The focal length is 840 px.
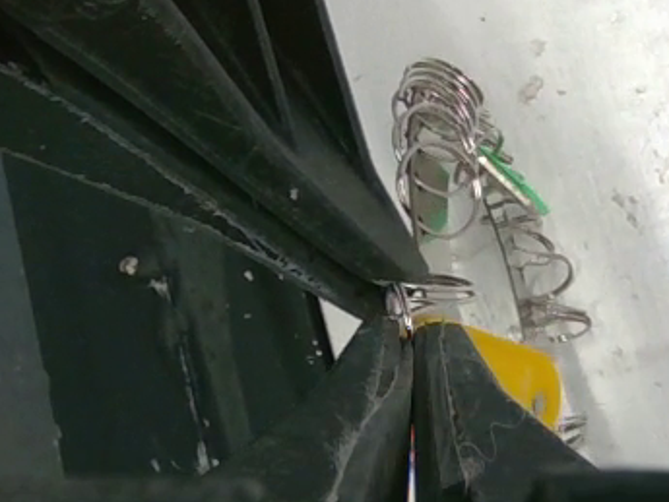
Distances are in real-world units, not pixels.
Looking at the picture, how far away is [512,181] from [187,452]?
177 millimetres

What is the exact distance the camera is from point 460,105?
31.8 centimetres

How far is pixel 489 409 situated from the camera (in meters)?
0.097

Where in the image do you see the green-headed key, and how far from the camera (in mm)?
(510, 181), 311 mm

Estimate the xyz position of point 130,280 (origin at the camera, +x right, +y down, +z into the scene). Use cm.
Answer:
(-8.8, 1.3, 38.4)

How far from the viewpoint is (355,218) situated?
0.156m

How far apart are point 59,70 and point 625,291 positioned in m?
0.221

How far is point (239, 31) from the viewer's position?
0.166 m

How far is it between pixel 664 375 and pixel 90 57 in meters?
0.230

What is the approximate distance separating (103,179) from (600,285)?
0.676 feet

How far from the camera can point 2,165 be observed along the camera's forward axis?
421 mm

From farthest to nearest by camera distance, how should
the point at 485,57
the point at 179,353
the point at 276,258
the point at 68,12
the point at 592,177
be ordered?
the point at 179,353, the point at 485,57, the point at 592,177, the point at 276,258, the point at 68,12

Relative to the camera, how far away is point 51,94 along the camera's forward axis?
14.3 centimetres

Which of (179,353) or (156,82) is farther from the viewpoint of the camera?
(179,353)

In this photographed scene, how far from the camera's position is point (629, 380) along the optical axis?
295mm

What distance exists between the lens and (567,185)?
1.022 feet

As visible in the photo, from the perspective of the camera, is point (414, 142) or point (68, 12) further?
point (414, 142)

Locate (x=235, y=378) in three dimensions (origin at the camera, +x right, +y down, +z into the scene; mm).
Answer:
(-40, 53, 359)
